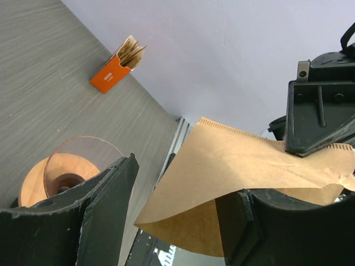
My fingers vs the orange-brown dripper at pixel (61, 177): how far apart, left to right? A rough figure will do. I'd say 16 cm to the left.
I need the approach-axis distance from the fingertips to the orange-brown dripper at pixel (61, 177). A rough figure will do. Roughly 7 cm ahead of the tips.
